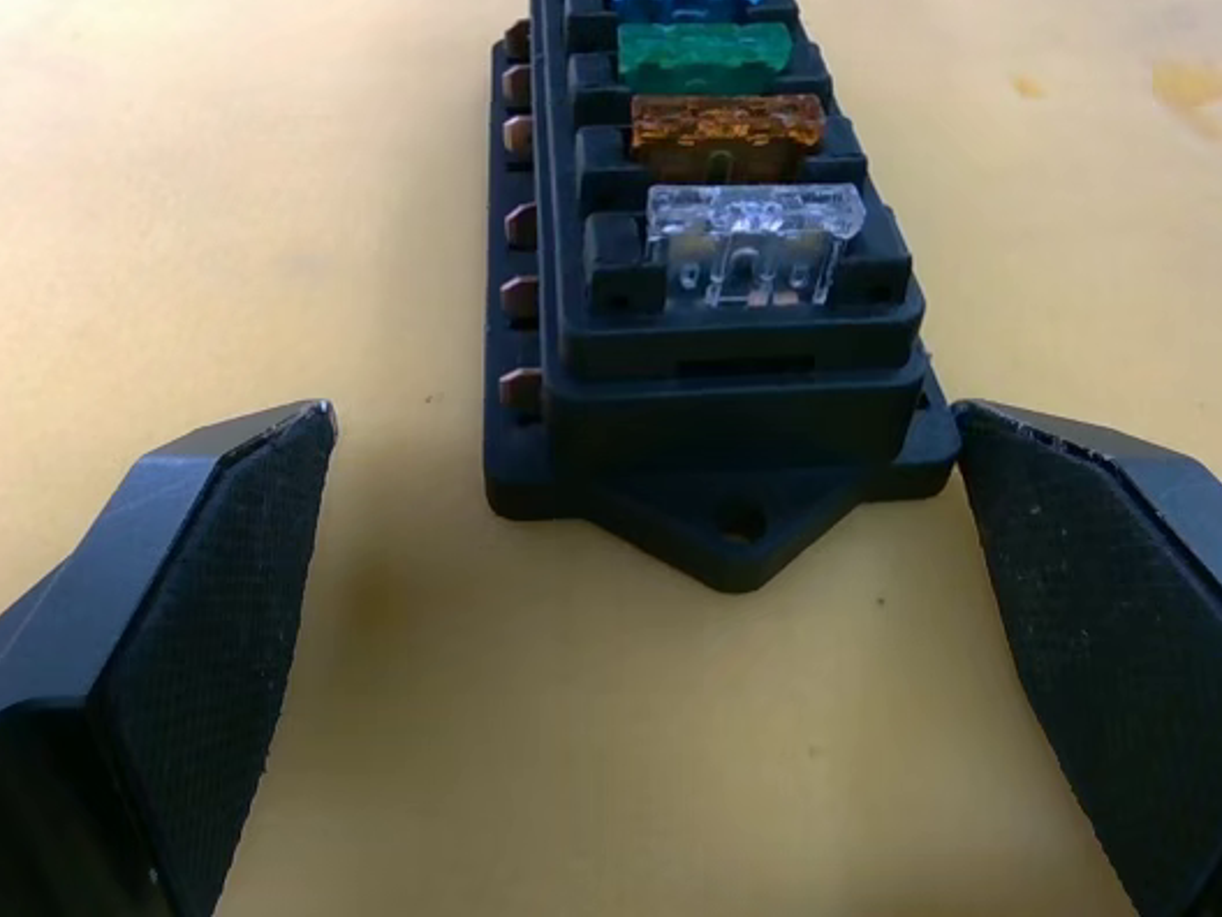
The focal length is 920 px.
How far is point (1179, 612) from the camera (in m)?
0.066
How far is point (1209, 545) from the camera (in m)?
0.066
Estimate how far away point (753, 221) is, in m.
0.090
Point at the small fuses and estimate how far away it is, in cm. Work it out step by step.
Location: (707, 63)
Opposite edges: (619, 59), (790, 59)
Size in the image = 790 - 619 = 171 px
Real size ~ 2.1 cm
Depth = focal length * real size / size in the image = 920 * 2.1 / 171 = 11.3 cm
